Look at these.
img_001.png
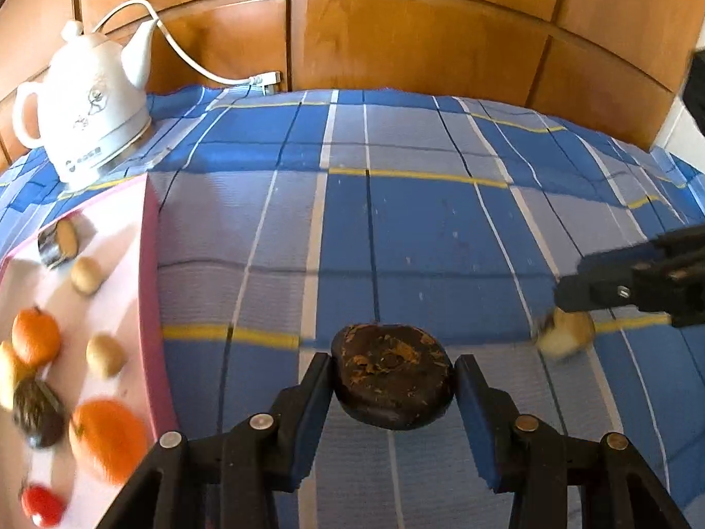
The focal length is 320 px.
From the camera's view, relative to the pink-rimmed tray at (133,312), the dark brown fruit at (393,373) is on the right.
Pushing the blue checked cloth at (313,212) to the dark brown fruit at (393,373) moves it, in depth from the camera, closer
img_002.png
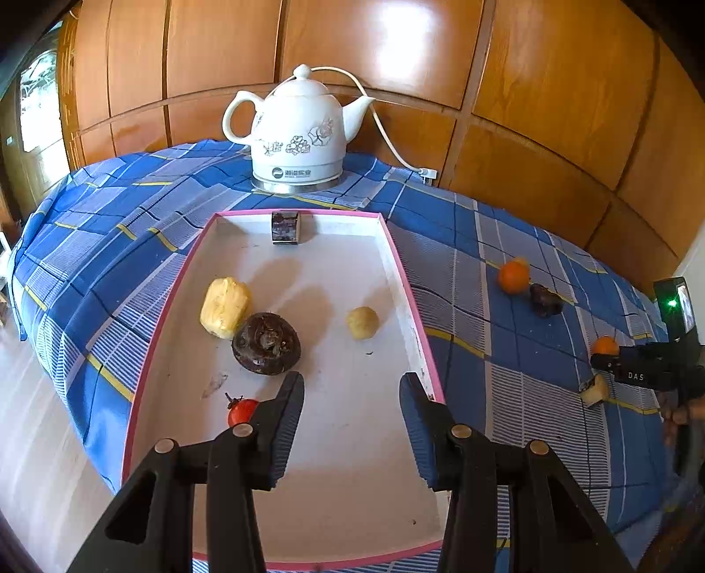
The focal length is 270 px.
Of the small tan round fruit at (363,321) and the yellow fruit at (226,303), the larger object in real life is the yellow fruit.
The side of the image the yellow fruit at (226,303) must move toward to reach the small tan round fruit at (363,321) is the right.
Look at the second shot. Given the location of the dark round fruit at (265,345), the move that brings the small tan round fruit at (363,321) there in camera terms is 64 mm left, 14 mm down and 30 mm back.
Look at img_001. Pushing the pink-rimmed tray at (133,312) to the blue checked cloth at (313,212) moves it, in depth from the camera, farther
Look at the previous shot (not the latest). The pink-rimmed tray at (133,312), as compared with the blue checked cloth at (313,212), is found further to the left in the image.
